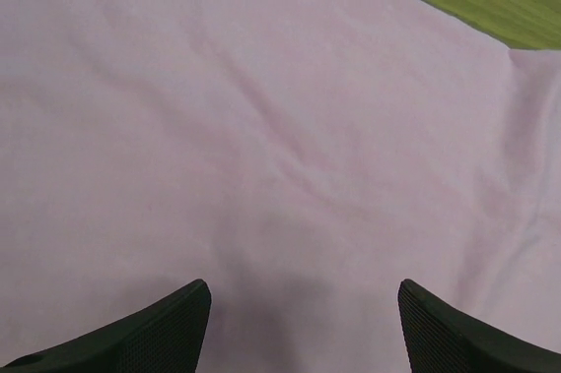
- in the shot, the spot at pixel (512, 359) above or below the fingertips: below
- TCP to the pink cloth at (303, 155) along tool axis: 3in
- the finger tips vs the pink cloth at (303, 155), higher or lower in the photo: lower
